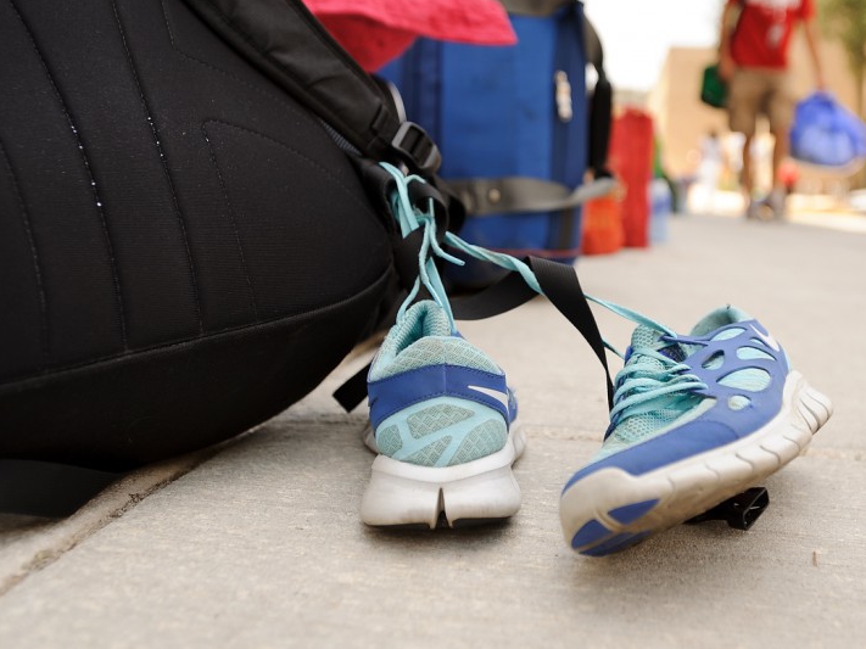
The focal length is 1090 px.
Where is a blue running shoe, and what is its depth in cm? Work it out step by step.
Position in the image: (689, 431)
Edge pixels: (568, 538), (782, 348)
Size in pixels = √((782 − 568)² + (538 − 348)²) = 286 px
True size ≈ 17.4 cm
Depth = focal length × true size ÷ size in pixels = 1090 × 17.4 ÷ 286 = 66.3 cm
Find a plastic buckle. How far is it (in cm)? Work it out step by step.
Position in the image: (737, 509)
Edge pixels: (687, 524), (767, 499)
Size in pixels = √((767 − 687)² + (524 − 499)²) = 84 px
True size ≈ 5.5 cm
Depth = focal length × true size ÷ size in pixels = 1090 × 5.5 ÷ 84 = 71.4 cm
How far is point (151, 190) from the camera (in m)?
0.687
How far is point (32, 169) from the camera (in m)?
0.639
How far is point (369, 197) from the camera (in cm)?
88.1
